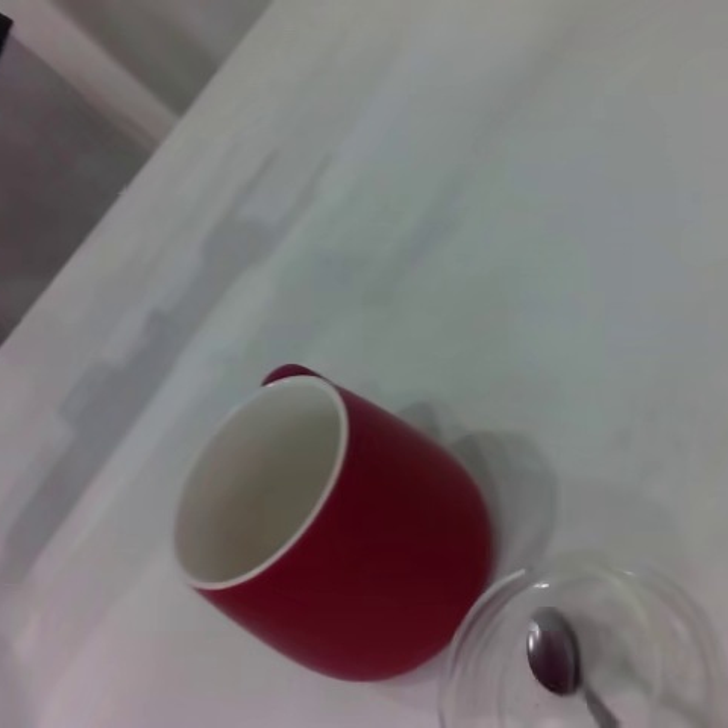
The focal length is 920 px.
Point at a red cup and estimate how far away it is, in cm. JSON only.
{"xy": [334, 530], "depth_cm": 26.6}
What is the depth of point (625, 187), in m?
0.388
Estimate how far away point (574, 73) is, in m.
0.455
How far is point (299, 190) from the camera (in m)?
0.569
